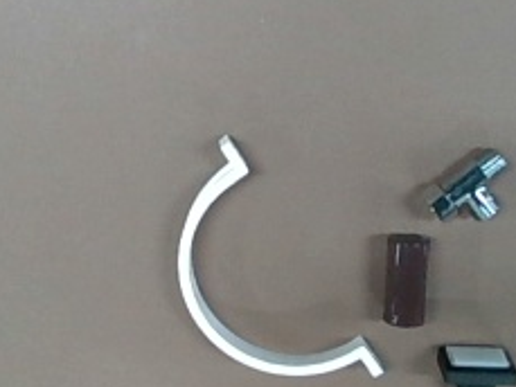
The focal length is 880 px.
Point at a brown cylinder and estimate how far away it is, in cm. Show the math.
Position in the image: (404, 295)
Opposite edges: (402, 327), (409, 235)
Size in the image = √((409 - 402)² + (327 - 235)²) = 92 px
True size ≈ 6.5 cm
Distance from the camera = focal length · true size / size in the image = 880 · 6.5 / 92 = 62.2 cm
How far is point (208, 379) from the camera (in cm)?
64.7
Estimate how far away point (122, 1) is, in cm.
59.7
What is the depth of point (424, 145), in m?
0.60
